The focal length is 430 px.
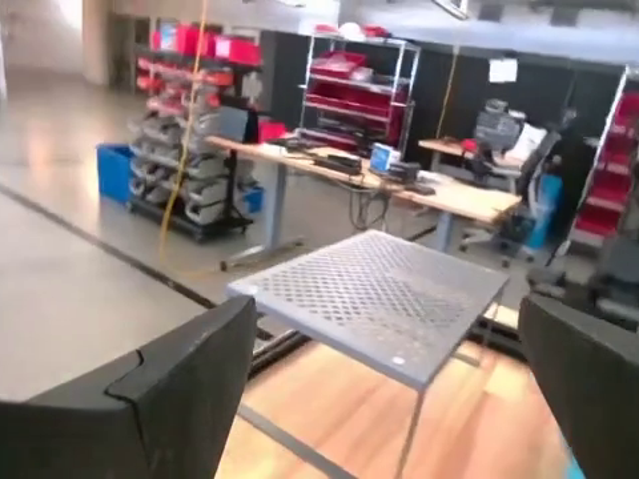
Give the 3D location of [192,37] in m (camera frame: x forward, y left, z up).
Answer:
(2.897, 0.828, 1.323)

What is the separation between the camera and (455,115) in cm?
440.0

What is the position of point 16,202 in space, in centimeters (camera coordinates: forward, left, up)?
(337.0, 224.9, 27.2)

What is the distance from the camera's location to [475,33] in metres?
4.35

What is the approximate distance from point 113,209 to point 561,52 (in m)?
4.25

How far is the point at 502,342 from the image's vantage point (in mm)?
681

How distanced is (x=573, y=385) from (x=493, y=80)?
4716mm

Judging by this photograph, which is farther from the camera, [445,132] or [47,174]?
[445,132]

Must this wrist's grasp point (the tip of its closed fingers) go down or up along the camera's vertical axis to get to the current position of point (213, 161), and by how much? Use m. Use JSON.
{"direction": "up", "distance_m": 0.560}

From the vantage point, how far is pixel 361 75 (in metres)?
4.81

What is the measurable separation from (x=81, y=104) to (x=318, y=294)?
5.96 m

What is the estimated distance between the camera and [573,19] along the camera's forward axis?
3.86 metres

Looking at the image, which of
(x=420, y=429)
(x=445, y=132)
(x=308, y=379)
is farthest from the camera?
(x=445, y=132)

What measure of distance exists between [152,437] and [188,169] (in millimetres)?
3129

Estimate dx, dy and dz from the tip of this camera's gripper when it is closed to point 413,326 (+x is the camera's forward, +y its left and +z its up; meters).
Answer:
(0.317, -0.076, -0.067)

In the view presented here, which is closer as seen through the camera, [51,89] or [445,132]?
[445,132]

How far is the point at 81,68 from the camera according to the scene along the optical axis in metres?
5.33

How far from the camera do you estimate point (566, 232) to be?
150.30 inches

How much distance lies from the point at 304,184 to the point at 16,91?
3708mm

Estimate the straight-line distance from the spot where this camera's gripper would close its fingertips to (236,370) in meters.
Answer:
0.04

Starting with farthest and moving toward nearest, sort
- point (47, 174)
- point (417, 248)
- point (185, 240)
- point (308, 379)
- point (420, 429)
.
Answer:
point (47, 174) → point (185, 240) → point (417, 248) → point (308, 379) → point (420, 429)

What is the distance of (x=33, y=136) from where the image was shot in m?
5.01

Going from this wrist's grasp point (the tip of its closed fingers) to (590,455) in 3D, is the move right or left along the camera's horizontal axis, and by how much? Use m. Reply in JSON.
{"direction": "right", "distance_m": 0.033}

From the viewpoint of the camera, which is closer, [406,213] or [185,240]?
[185,240]

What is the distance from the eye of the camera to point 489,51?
419.0 cm

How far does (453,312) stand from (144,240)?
2.95 metres

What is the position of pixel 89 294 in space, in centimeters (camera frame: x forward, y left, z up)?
(232.3, 118.8, -28.8)
